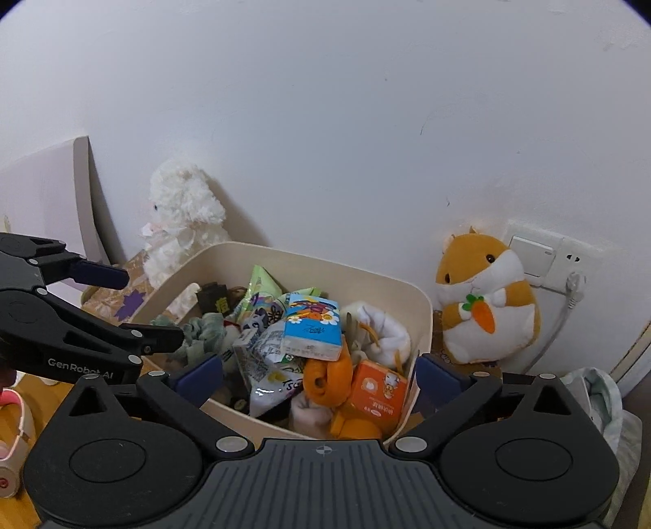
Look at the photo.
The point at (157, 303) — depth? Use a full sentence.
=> Seen from the camera, the point at (157, 303) lies at a depth of 32.3 cm.
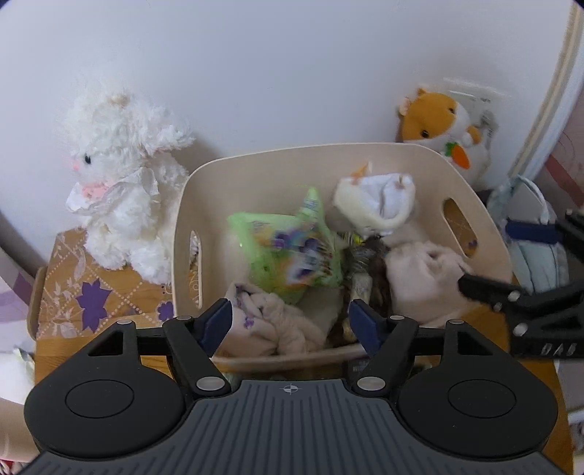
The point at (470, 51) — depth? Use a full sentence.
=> Seen from the camera, the point at (470, 51) lies at a depth of 28.5 cm.
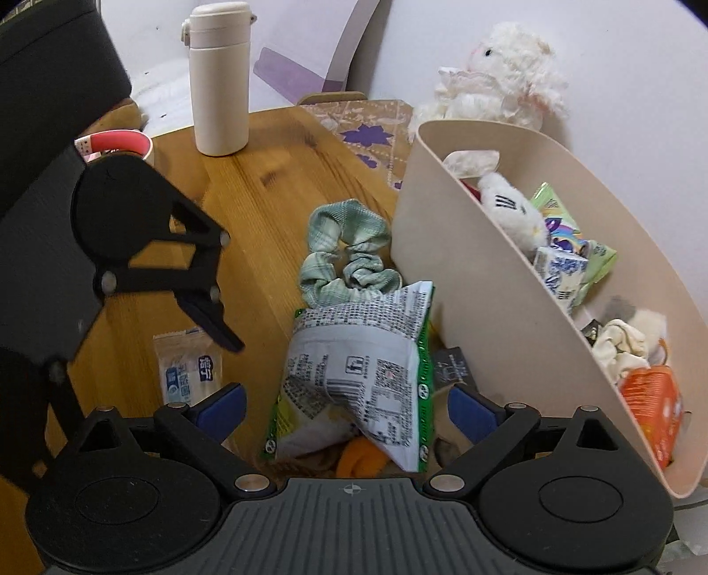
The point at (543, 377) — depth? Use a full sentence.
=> Seen from the camera, the point at (543, 377) lies at a depth of 14.9 cm.
